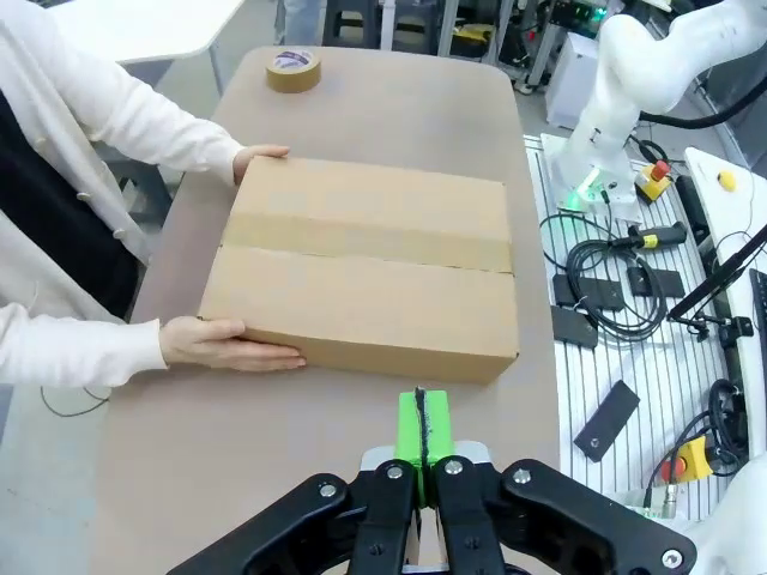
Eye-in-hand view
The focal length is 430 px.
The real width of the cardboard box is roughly 349 millimetres.
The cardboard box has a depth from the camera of 489 millimetres.
